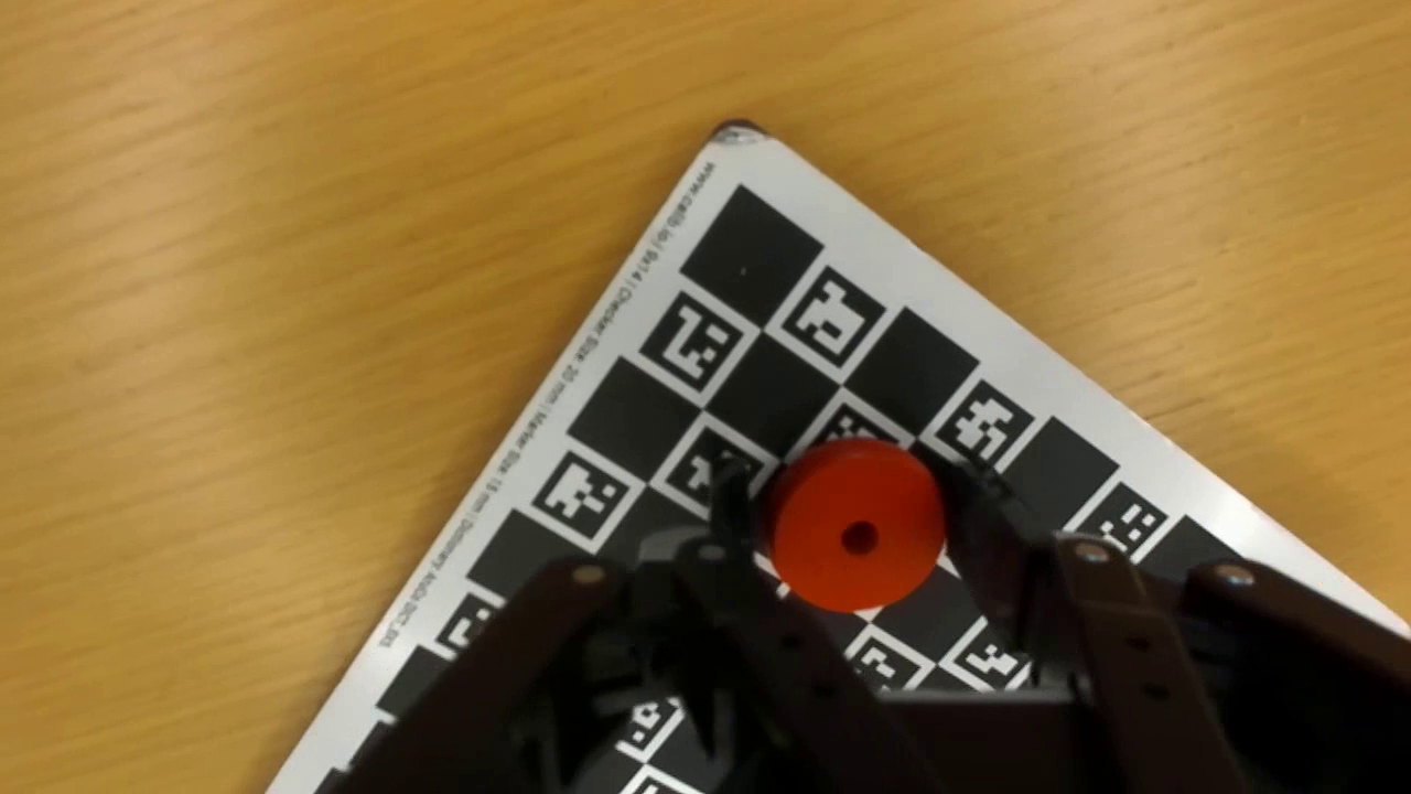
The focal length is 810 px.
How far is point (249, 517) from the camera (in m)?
0.170
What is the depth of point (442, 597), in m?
0.174
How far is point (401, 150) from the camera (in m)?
0.148
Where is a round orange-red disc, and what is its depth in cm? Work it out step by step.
Pixel: (854, 530)
Edges: (766, 531), (943, 518)
Span in the image = sqrt((943 - 766)**2 + (531 - 518)**2) = 177 px
True span ~ 3.6 cm
Depth = focal length * true span / span in the image = 810 * 3.6 / 177 = 16.5 cm
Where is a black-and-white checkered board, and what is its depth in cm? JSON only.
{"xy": [781, 365], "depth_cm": 16.2}
